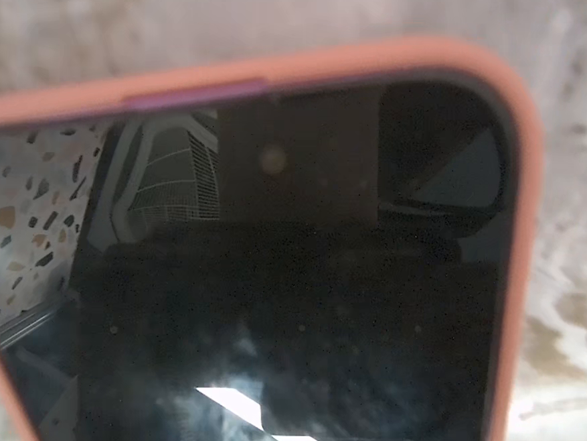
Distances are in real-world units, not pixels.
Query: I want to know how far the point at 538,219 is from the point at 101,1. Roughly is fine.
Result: 7 cm
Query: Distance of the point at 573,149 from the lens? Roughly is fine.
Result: 8 cm
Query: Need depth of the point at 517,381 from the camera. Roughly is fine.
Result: 10 cm
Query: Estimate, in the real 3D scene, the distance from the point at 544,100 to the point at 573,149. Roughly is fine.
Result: 1 cm
